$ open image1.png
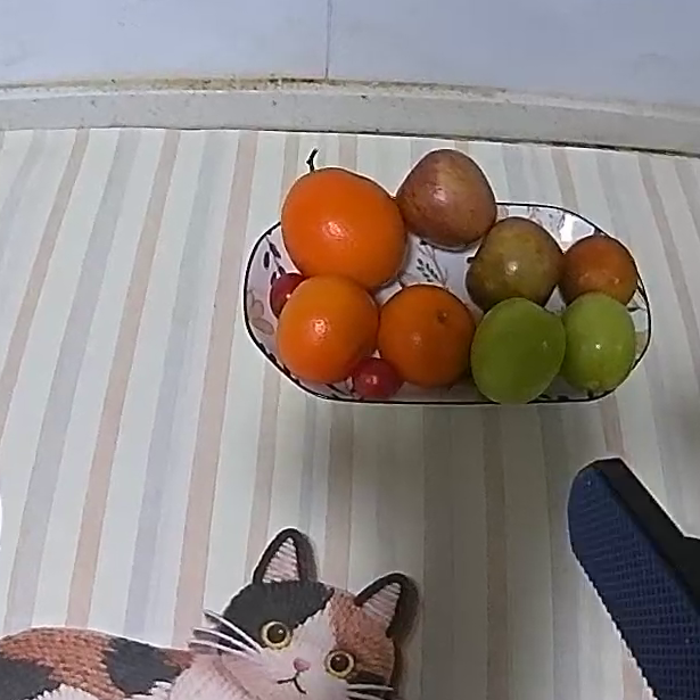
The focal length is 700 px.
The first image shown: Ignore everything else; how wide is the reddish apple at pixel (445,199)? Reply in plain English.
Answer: Best guess: 6.6 centimeters.
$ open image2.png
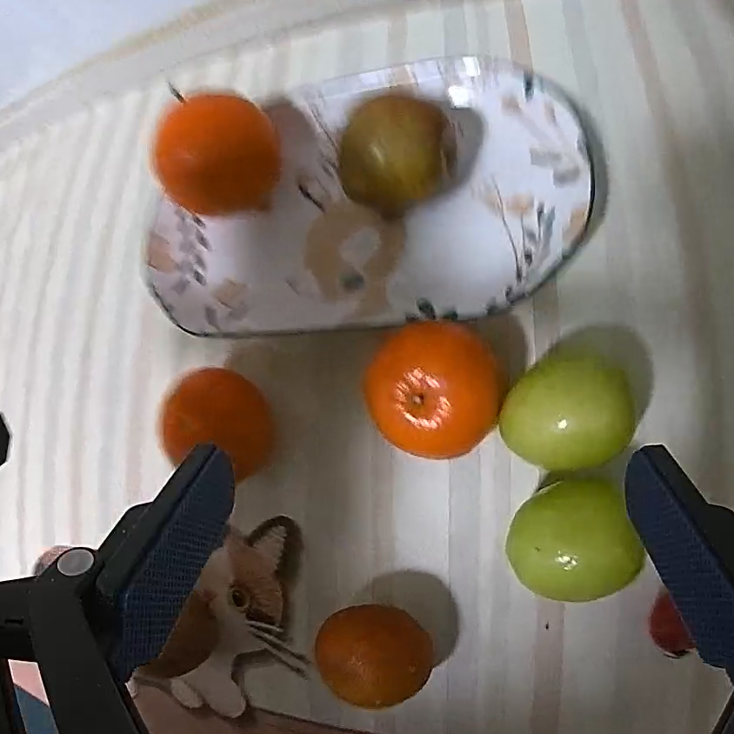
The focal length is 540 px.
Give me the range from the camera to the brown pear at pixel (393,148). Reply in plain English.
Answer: Its depth is about 25.5 centimeters.
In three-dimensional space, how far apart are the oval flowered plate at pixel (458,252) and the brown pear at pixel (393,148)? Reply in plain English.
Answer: 6.9 centimeters
